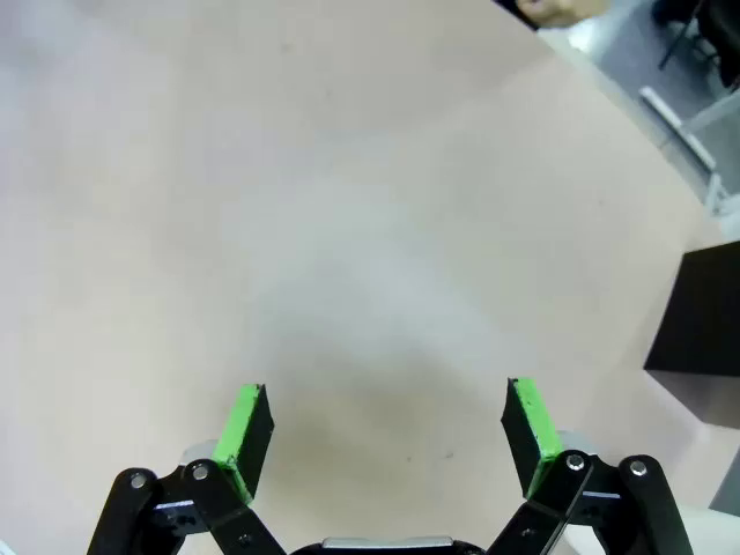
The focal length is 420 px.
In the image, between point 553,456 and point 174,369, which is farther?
point 174,369

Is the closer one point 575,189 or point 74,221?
point 74,221

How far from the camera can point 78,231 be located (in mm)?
229

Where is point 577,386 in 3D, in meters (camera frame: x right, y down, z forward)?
(0.146, 0.070, 0.267)

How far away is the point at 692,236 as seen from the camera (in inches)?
11.69

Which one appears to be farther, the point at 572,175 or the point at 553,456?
the point at 572,175

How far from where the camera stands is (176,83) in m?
0.247

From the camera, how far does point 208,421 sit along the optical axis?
9.14 inches

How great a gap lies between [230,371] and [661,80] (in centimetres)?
202.8

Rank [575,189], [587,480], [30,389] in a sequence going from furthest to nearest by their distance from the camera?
[575,189] > [30,389] > [587,480]

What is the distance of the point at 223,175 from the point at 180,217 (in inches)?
1.48

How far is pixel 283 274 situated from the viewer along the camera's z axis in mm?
246

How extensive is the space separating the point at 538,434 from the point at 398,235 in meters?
0.174

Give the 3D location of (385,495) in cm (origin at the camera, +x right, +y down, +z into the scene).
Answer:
(1.0, 13.1, 24.3)

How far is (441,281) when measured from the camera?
259mm

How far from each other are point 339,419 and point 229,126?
19.6 centimetres

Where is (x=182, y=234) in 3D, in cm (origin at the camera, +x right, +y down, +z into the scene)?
(-11.5, -3.2, 24.0)

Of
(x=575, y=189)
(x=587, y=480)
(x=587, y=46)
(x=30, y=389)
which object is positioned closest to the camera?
(x=587, y=480)

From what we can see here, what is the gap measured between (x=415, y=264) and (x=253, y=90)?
6.20 inches

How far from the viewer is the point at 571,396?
0.871ft

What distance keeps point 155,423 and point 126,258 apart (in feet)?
0.341

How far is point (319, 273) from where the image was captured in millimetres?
249

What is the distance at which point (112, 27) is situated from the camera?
24.3 cm
